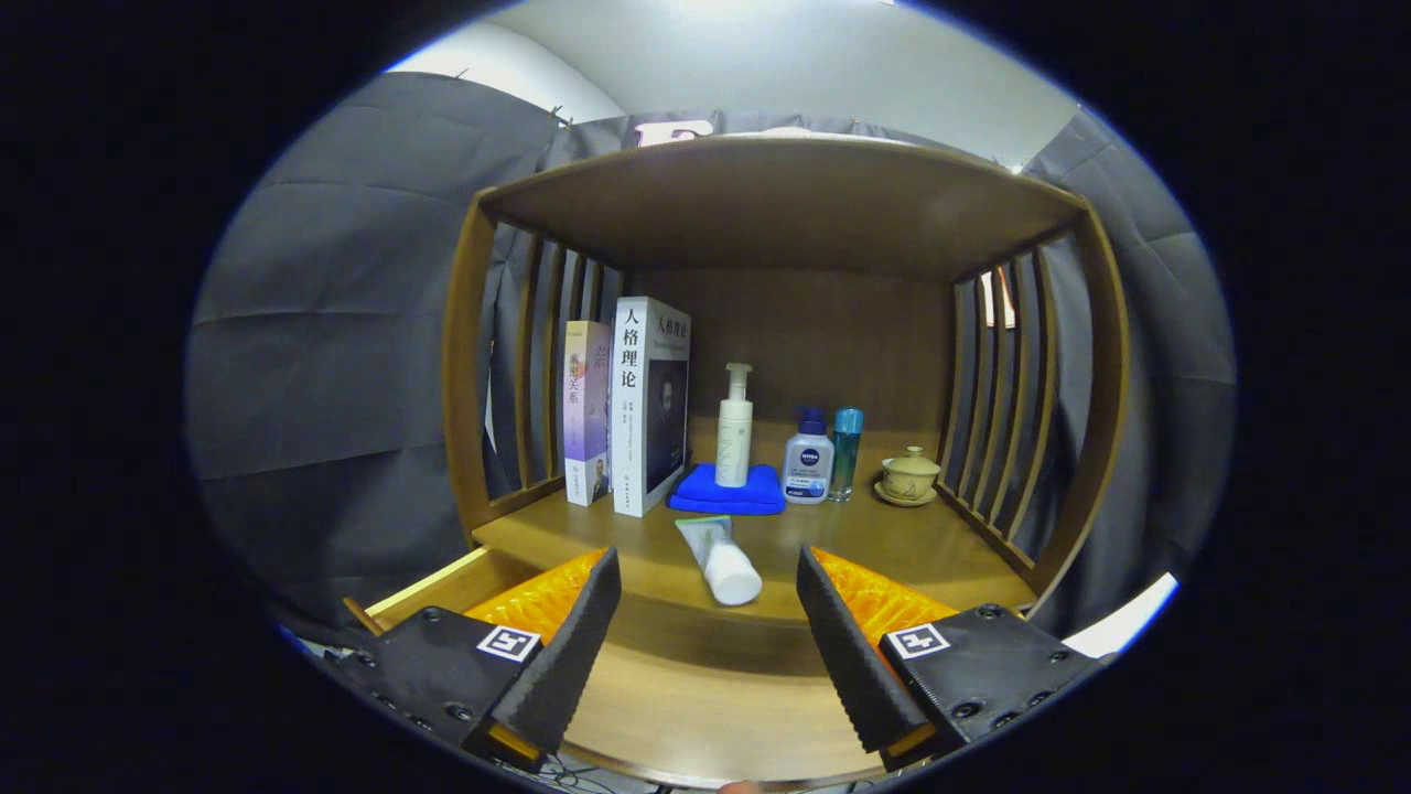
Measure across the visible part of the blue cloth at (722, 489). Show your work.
True size ≈ 12.5 cm
Edges: (675, 489), (779, 489)
Size in the image = 779 - 675 = 104 px
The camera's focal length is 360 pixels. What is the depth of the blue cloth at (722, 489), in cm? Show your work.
Distance from the camera = focal length * true size / size in the image = 360 * 12.5 / 104 = 43.3 cm
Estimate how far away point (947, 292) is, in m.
0.459
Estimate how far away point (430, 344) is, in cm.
66.9
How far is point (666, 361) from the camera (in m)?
0.421
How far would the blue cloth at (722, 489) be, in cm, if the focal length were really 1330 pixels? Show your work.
Distance from the camera = focal length * true size / size in the image = 1330 * 12.5 / 104 = 159.9 cm
